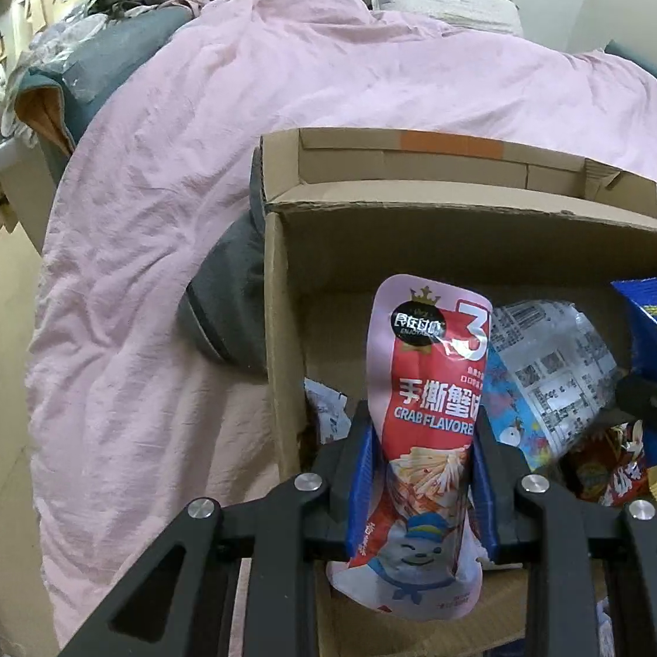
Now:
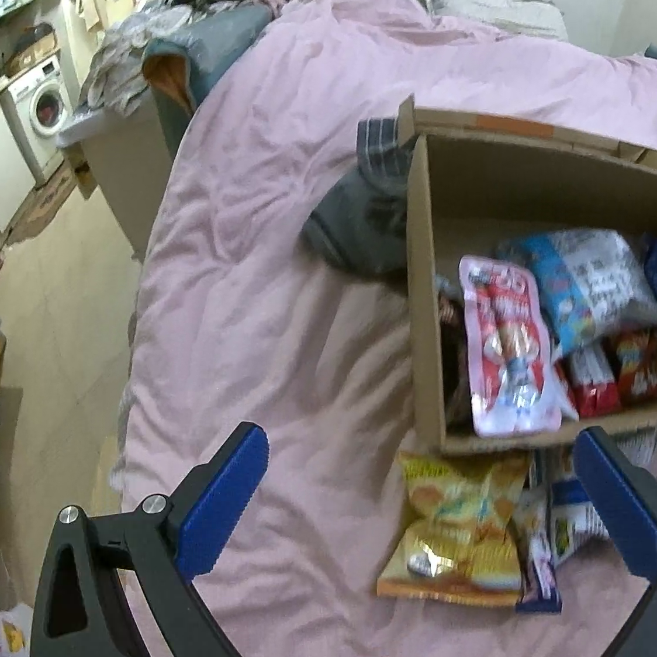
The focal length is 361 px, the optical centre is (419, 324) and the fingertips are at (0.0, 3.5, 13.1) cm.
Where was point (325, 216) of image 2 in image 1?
[200, 293]
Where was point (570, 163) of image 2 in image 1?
[515, 222]
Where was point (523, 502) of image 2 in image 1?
[454, 655]
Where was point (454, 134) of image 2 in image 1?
[341, 192]
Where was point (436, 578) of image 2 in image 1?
out of view
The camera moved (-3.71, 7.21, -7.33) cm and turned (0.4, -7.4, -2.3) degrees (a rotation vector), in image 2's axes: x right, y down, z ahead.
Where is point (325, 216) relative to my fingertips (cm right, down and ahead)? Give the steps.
Match in image 1: (200, 293)
Lens distortion: large, but it has little effect on this depth
Without the rotation = (200, 293) rotated by (-0.4, 7.4, 2.3) degrees = (261, 290)
Shift in y = 290 - 216 = 74 px
Pixels from centre = 290 - 324 = -34 px
Depth = (focal length * move down - pixels from centre * move ahead) / shift = (361 * 7.21 - (-34) * (-7.33)) / 74 = (2602.81 - 249.22) / 74 = 2353.59 / 74 = 31.8 cm
Right of the camera: about -8.8 cm
Down from the camera: about -10.1 cm
From the fingertips = (right, down, depth) - fingertips = (-8.8, -10.1, 31.8) - (0.0, 3.5, 13.1) = (-8.8, -13.6, 18.7) cm
Between the fingers? no
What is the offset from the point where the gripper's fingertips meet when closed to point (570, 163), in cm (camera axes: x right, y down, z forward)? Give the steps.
Match in image 1: (515, 222)
Lens distortion: too large to triangulate
Estimated depth: about 21.9 cm
Right of the camera: about 10.6 cm
Down from the camera: about -11.3 cm
From the fingertips = (right, down, depth) - fingertips = (10.6, -11.3, 21.9) - (0.0, 3.5, 13.1) = (10.6, -14.8, 8.8) cm
Between the fingers? no
